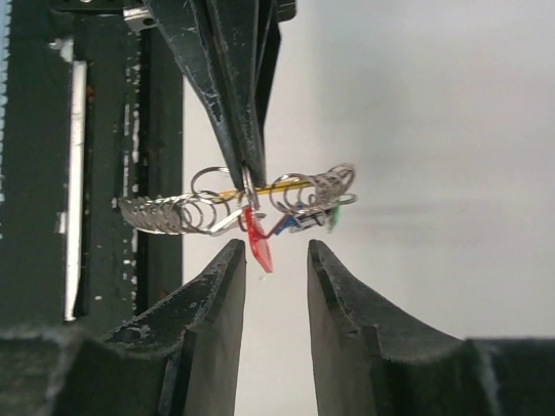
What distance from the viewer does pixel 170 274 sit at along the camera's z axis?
0.393m

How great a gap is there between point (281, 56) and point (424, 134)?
0.154 meters

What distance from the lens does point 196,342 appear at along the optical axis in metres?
0.072

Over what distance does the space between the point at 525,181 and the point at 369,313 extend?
1.300 ft

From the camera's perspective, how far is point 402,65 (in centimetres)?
42.0

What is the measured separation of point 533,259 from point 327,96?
0.246m

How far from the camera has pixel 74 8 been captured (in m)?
0.397

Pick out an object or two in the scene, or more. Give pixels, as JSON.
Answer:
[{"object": "keyring", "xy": [247, 184]}, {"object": "red key", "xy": [259, 245]}]

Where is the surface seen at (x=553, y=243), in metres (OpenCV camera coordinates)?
(0.260, 0.033, 0.411)

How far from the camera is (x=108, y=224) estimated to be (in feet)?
1.269

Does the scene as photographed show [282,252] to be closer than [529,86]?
Yes

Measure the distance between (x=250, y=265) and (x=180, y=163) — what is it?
0.369ft

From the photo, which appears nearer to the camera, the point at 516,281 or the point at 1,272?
the point at 1,272

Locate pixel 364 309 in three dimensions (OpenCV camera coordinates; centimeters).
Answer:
(1.8, 2.1, 8.9)

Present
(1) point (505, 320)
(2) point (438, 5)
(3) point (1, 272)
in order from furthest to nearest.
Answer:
(2) point (438, 5) > (1) point (505, 320) > (3) point (1, 272)

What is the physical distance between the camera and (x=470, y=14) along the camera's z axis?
428 mm

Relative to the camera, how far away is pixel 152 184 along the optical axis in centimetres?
39.9

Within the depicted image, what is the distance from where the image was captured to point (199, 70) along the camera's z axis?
160mm
